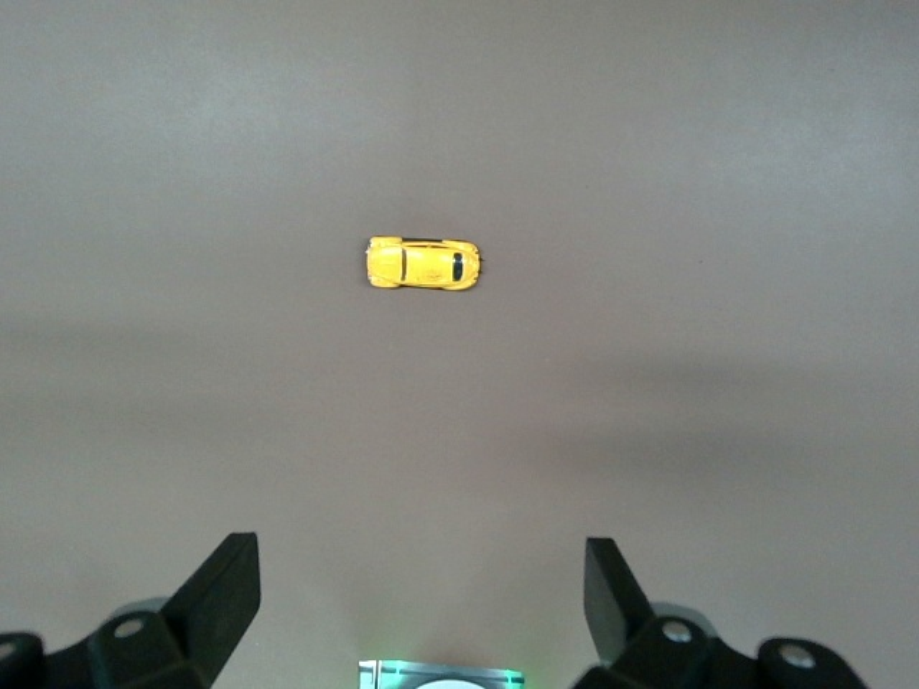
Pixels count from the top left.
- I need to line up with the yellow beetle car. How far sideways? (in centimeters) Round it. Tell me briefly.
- 4 cm left, more or less.
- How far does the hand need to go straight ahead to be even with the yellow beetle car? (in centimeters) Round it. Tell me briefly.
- Looks like 36 cm.
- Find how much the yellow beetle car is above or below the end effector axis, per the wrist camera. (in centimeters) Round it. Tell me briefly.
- Nudge it 10 cm up.
